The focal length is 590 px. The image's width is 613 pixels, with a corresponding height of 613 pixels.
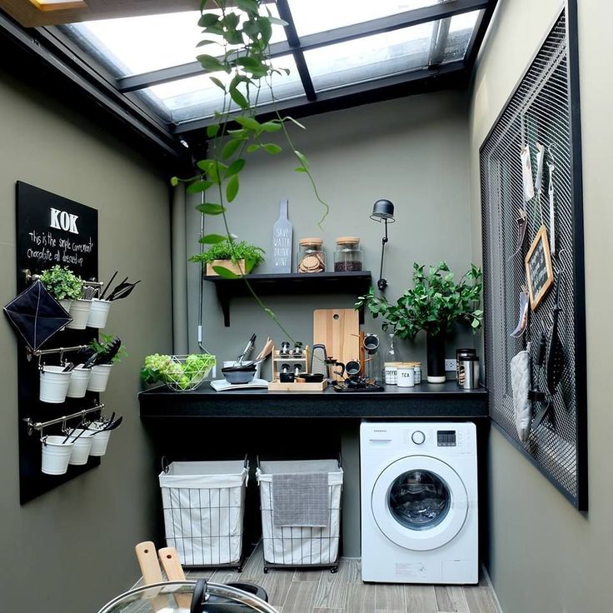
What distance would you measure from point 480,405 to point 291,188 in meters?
1.72

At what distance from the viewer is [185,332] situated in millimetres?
3752

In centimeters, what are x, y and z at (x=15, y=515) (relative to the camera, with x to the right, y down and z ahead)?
(-104, 75, 211)

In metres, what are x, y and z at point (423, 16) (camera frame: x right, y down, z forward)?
(0.52, -1.30, 2.64)

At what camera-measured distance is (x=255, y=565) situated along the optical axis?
131 inches

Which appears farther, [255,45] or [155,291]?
[155,291]

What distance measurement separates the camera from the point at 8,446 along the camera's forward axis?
2088 millimetres

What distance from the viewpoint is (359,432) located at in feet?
11.3

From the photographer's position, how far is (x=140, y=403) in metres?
3.21

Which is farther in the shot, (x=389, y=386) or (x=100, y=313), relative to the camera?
(x=389, y=386)

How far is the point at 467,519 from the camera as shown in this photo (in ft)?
9.79

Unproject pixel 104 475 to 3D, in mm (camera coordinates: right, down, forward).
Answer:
(-956, 798, 2789)

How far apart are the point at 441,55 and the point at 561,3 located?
1615mm

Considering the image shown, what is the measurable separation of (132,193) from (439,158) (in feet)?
5.94

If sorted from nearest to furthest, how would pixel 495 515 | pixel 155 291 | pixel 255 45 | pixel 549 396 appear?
1. pixel 255 45
2. pixel 549 396
3. pixel 495 515
4. pixel 155 291

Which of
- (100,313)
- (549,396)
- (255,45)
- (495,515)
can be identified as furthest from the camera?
(495,515)

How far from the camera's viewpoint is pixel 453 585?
9.95 feet

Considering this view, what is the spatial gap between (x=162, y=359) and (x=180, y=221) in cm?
100

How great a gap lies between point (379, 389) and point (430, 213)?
1.14 meters

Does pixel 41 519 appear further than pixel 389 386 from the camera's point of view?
No

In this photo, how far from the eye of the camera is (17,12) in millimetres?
1433

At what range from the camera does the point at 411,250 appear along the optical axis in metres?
3.58

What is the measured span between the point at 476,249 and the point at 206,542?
7.30 feet
